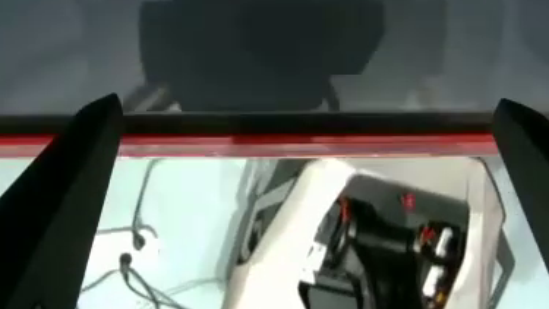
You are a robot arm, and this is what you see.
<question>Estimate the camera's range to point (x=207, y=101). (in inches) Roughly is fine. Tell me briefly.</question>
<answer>Point (x=207, y=101) has a depth from the camera of 7 inches.</answer>
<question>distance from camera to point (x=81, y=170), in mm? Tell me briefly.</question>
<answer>The camera sees point (x=81, y=170) at a depth of 101 millimetres.</answer>
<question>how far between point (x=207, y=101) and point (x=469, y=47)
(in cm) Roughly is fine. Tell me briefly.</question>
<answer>The distance from point (x=207, y=101) to point (x=469, y=47) is 10 centimetres.</answer>
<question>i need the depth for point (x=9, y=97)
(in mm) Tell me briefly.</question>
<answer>Looking through the camera, point (x=9, y=97) is about 185 millimetres away.</answer>
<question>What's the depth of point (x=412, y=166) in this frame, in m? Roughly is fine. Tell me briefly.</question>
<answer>Looking through the camera, point (x=412, y=166) is about 0.20 metres away.</answer>
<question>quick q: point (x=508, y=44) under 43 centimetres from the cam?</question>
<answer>yes</answer>
